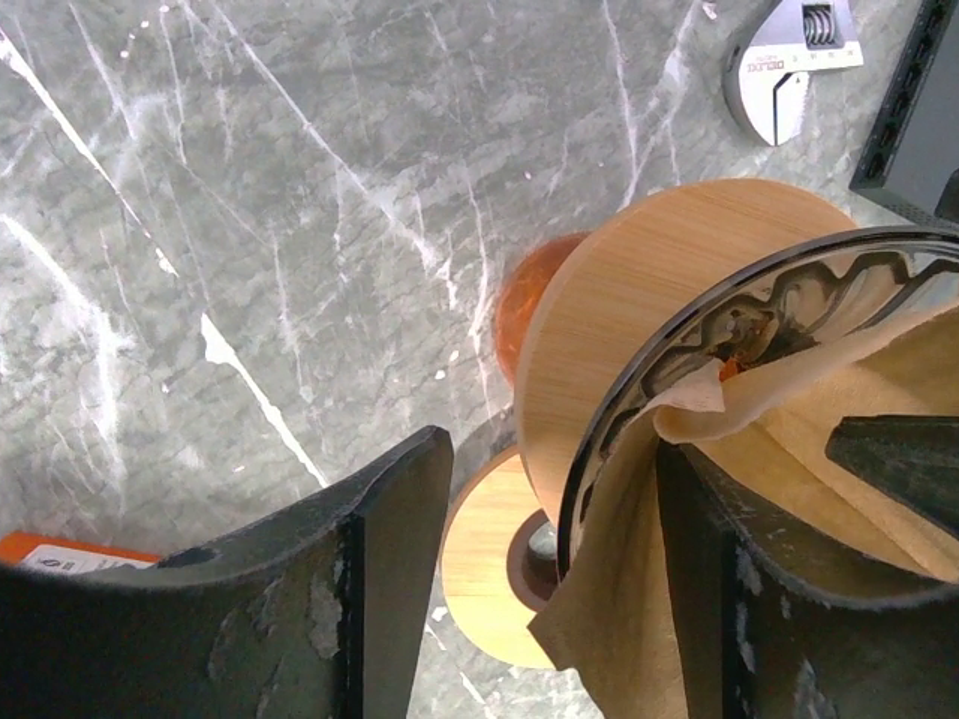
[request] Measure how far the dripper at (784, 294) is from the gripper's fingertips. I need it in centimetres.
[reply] 6.4 cm
